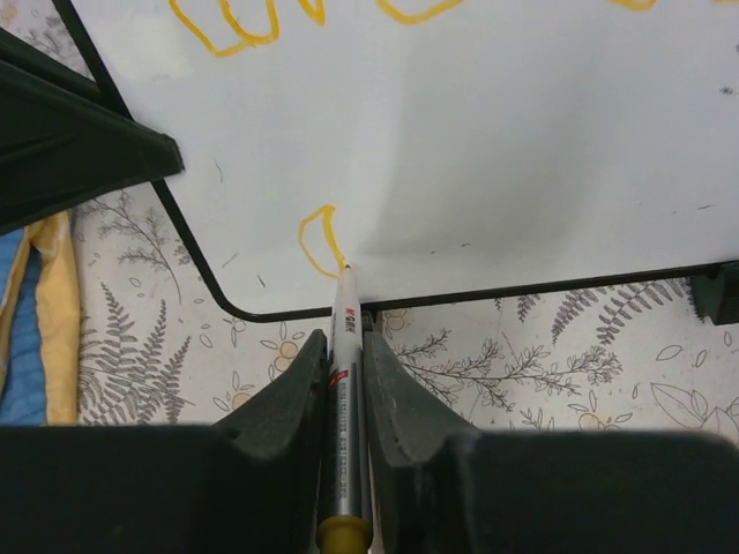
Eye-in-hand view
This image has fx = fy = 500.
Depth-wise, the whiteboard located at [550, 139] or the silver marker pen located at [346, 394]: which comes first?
The silver marker pen
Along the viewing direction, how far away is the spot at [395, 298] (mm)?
233 mm
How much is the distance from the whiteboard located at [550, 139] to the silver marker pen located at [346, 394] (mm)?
121 mm
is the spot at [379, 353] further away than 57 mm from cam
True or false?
True
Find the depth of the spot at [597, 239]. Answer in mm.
207 mm
